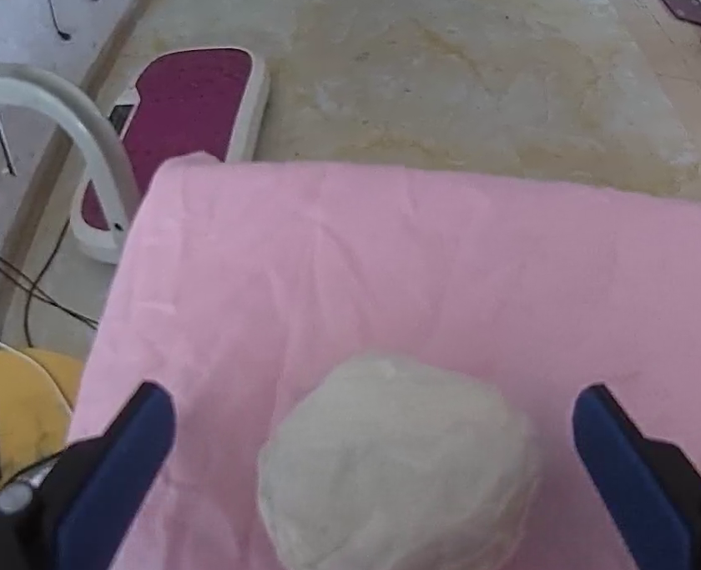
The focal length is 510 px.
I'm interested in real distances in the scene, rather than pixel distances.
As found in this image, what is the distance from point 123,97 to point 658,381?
129.5 centimetres

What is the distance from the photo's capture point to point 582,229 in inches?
5.96

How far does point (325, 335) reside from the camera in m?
0.136

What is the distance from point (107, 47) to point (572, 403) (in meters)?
1.642

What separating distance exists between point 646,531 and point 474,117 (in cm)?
130.3

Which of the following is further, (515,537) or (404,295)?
(404,295)

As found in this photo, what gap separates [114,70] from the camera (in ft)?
4.558

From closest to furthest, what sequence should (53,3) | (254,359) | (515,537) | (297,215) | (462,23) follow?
(515,537), (254,359), (297,215), (53,3), (462,23)

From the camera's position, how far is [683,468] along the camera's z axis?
2.93 inches

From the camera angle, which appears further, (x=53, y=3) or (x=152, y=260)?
(x=53, y=3)

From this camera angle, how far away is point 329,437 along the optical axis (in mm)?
95

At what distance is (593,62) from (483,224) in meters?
1.592

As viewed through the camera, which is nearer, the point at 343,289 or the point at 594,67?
the point at 343,289

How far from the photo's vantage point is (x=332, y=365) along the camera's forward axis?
0.132m

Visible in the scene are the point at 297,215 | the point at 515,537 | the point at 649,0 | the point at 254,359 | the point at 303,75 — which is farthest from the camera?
the point at 649,0

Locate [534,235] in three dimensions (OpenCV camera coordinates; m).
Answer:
(0.056, -0.015, 0.150)

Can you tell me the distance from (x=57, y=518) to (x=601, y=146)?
139.5cm

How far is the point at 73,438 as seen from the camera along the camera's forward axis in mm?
124

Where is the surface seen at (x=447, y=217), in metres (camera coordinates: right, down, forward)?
(0.030, -0.021, 0.154)

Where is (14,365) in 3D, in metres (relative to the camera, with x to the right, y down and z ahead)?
(-0.364, 0.092, 0.467)

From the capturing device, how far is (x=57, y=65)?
109.4 centimetres

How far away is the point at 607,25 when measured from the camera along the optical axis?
151.0cm
